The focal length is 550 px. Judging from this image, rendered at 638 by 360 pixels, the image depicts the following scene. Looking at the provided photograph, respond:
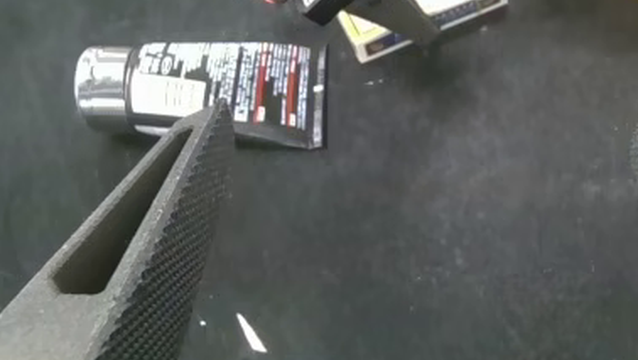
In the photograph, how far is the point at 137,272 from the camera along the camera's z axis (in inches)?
3.46

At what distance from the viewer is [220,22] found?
0.36 metres

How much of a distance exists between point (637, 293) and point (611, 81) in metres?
0.11

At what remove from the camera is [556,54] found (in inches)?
11.21

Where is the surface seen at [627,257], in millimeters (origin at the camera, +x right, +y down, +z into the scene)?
(135, 34, 226)

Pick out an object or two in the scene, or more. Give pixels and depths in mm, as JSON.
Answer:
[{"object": "black squeeze tube", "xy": [201, 92], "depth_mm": 297}]

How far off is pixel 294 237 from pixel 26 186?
6.50 inches

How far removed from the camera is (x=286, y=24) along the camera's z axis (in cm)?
34.7

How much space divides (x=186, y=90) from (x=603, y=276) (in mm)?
223

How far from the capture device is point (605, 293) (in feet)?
0.73

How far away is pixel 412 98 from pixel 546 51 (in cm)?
7.9

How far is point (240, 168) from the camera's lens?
0.30m

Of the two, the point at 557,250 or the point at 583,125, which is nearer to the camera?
the point at 557,250

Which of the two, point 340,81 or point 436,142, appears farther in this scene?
point 340,81

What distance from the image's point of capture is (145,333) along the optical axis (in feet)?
0.29

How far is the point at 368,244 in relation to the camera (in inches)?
10.29

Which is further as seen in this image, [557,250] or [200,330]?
[200,330]

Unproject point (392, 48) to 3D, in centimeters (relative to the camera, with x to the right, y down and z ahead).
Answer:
(4.3, -7.7, 31.4)
